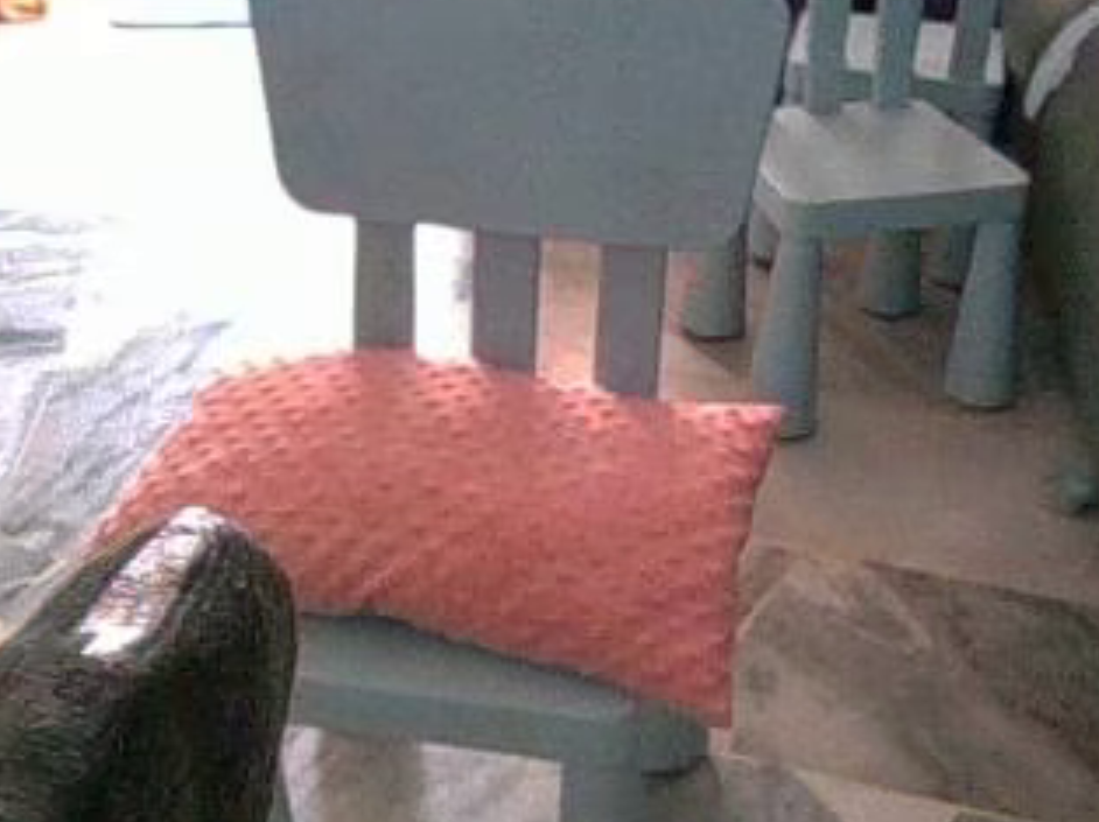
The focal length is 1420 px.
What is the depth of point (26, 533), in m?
1.47
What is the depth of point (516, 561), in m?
0.85
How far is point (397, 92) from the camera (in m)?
0.98
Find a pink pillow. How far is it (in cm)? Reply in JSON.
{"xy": [526, 519], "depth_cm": 86.8}
